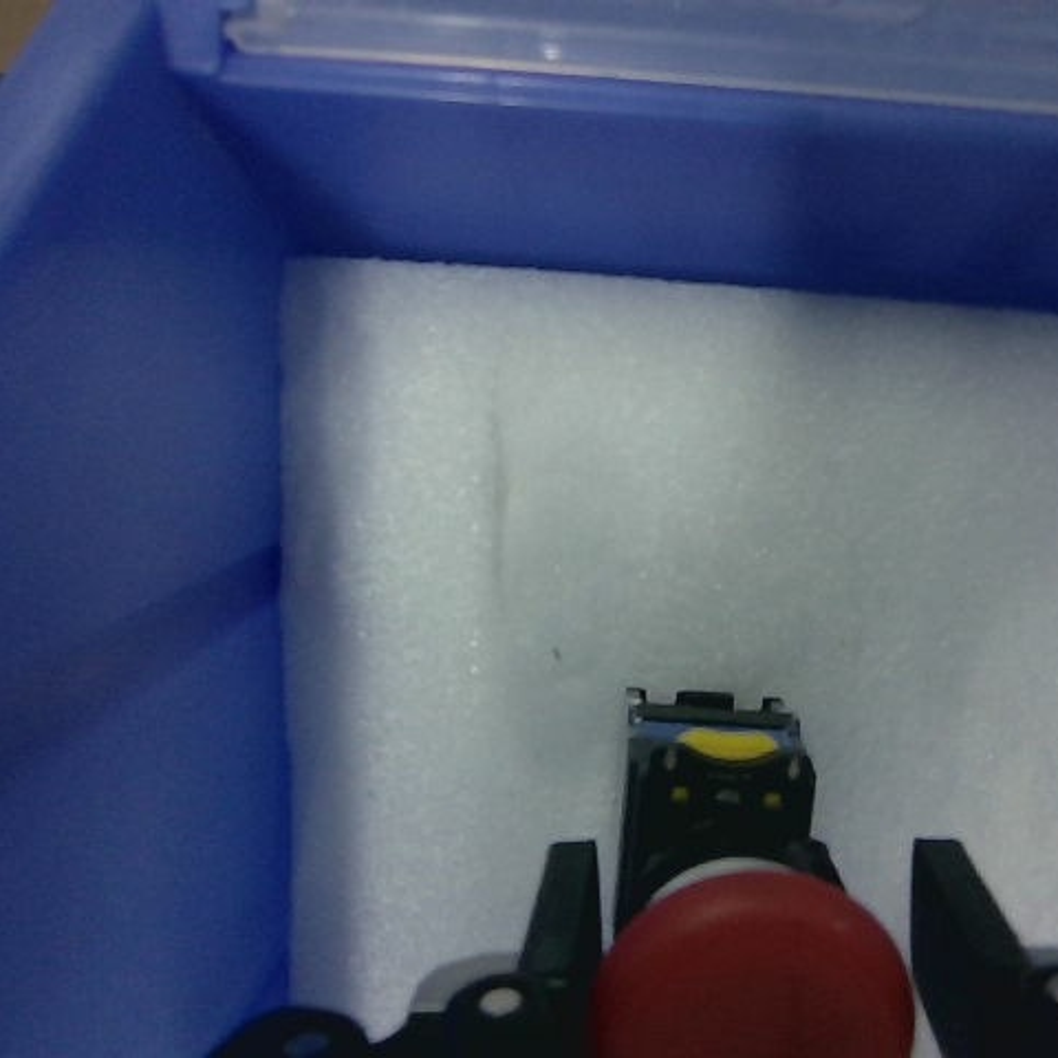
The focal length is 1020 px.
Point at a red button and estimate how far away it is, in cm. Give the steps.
Pixel: (759, 964)
Edge pixels: (602, 965), (902, 965)
Size in the image = 902 - 602 = 300 px
True size ≈ 4.0 cm
Distance from the camera = focal length × true size / size in the image = 1020 × 4.0 / 300 = 13.6 cm
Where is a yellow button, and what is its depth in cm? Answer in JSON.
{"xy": [739, 748], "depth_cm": 19.4}
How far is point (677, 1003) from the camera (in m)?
0.129
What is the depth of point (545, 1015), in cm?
11.4
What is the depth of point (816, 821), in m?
0.226
